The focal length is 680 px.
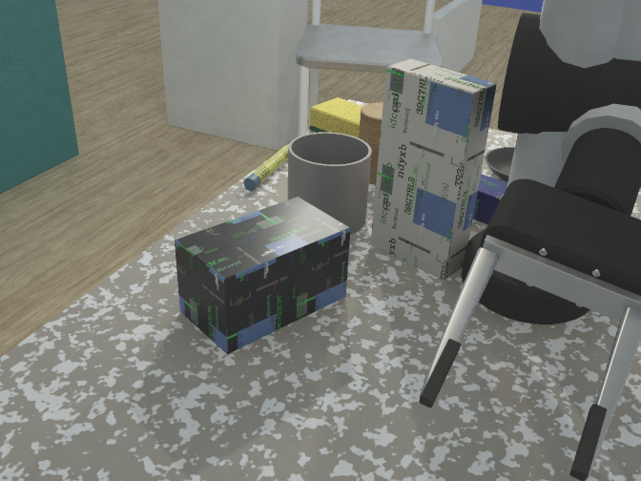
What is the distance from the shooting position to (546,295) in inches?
22.71

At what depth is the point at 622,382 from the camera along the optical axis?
1.249 ft

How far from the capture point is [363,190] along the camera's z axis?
0.702 metres

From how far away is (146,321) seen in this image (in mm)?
580

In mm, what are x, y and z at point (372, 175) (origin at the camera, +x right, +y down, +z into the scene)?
(62, -78, 811)

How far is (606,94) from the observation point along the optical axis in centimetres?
49.4

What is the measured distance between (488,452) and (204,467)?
0.193m

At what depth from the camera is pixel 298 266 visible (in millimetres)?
558

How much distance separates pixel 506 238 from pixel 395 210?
0.759 feet

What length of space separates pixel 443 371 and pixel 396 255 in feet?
0.992

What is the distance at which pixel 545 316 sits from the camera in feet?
1.922

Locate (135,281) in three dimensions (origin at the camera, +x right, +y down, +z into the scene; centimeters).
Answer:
(-16.8, 3.7, 62.9)

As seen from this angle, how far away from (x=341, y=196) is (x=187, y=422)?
28.9cm

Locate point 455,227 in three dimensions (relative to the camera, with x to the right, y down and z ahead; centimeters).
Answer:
(12.4, -1.2, 62.2)

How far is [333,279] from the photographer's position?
0.596 meters

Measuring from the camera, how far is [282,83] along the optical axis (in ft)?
7.995

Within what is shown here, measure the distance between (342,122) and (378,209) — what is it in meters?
0.271
